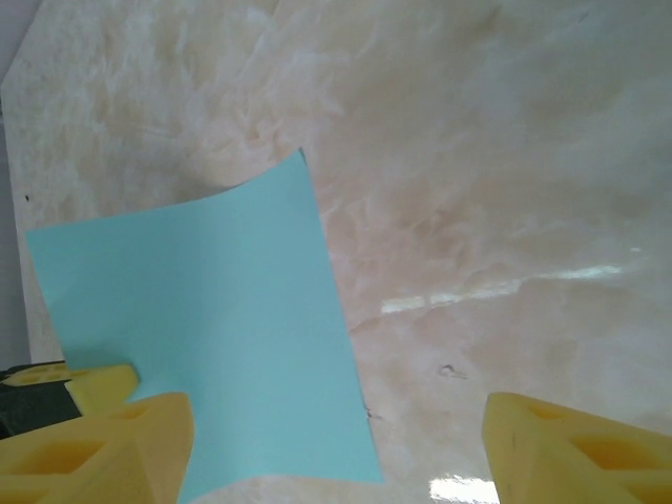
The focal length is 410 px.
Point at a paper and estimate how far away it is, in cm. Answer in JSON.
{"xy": [211, 293], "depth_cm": 28.0}
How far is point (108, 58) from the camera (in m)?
0.386
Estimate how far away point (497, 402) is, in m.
0.086
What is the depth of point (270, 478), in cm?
26.5
